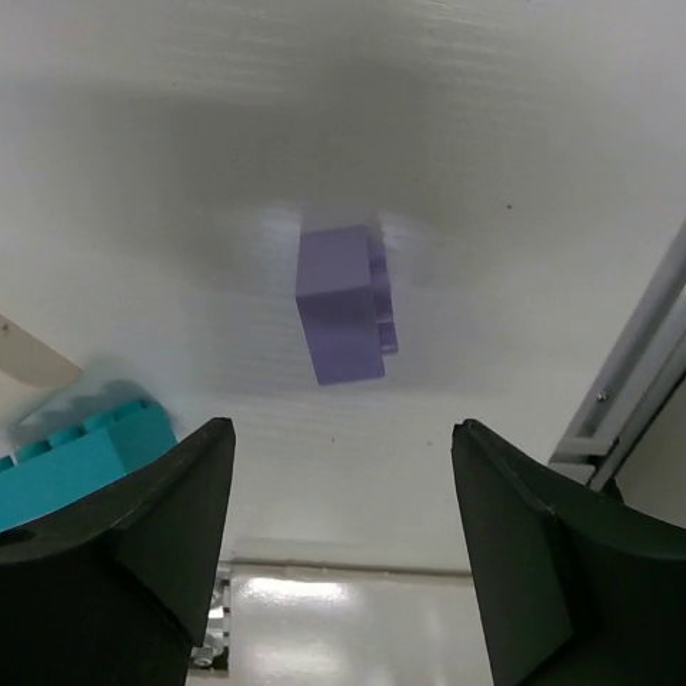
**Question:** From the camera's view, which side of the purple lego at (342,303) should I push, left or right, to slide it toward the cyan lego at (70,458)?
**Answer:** right

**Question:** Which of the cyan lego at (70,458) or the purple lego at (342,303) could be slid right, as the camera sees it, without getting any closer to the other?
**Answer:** the purple lego

